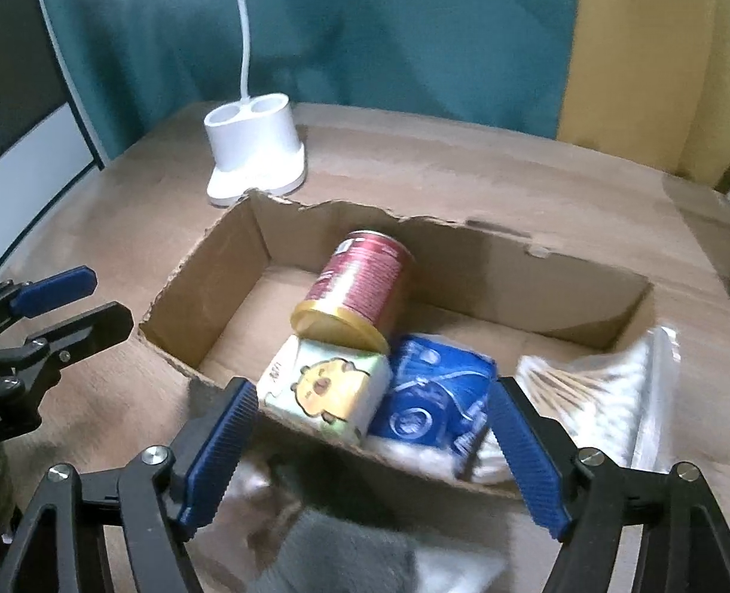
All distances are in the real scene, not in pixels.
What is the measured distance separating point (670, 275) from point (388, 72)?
0.38m

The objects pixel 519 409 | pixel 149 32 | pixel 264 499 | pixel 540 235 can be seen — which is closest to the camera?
pixel 519 409

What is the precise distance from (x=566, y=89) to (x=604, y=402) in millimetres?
350

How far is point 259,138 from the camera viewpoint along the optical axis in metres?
0.33

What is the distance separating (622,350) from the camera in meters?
0.17

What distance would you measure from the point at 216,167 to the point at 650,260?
1.432 ft

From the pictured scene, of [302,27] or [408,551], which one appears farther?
[302,27]

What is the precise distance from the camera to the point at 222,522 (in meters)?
0.16

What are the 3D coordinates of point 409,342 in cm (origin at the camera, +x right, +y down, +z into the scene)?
(2.4, 2.5, 20.2)

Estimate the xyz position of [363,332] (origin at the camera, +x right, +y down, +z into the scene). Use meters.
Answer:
(-0.001, 0.017, 0.174)

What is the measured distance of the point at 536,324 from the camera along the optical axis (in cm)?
20.7

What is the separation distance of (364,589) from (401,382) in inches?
4.26

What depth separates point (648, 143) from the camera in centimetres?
30.5

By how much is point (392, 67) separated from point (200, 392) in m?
0.40

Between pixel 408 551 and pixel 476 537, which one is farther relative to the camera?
pixel 476 537

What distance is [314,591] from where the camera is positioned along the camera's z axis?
10.0cm

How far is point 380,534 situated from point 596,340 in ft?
0.56

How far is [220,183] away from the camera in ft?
1.13

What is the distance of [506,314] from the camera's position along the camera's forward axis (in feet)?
0.69

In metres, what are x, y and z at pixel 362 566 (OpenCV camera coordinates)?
(-0.001, 0.090, 0.098)

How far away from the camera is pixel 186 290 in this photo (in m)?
0.20

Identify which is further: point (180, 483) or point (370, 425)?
point (370, 425)

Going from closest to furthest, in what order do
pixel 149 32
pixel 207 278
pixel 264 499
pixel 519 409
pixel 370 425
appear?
pixel 519 409
pixel 264 499
pixel 370 425
pixel 207 278
pixel 149 32
